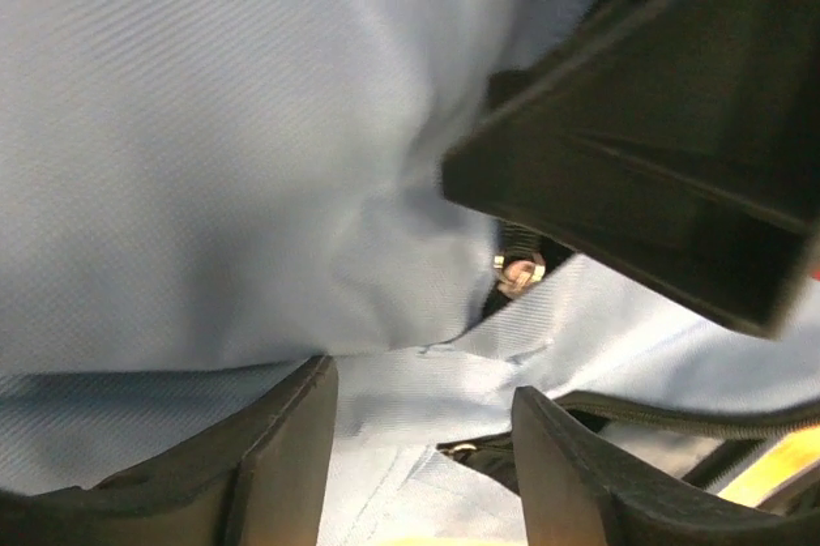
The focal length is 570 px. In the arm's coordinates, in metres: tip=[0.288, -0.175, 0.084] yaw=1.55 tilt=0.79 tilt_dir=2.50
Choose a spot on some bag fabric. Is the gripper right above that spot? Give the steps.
Bag fabric: at (159, 221)
Spot straight below the gripper: (386, 365)
Gap right in the picture ≈ -0.060 m
Gap up in the picture ≈ 0.046 m
Picture right, in the arm's axes = (cos(yaw), sin(yaw)) = (cos(1.55), sin(1.55)) = (0.021, 1.000)
Picture up, in the arm's axes = (-sin(yaw), cos(yaw)) = (-1.000, 0.021)
Move = gap right × picture right + gap up × picture up = -0.060 × (0.021, 1.000) + 0.046 × (-1.000, 0.021) = (-0.047, -0.059) m
Goal = tip + move = (0.288, -0.175) + (-0.047, -0.059) = (0.241, -0.234) m
Distance to move = √((-0.047)² + (-0.059)²) = 0.075 m
Lined up (within 0.02 m)? 0.075 ≥ 0.02, so no
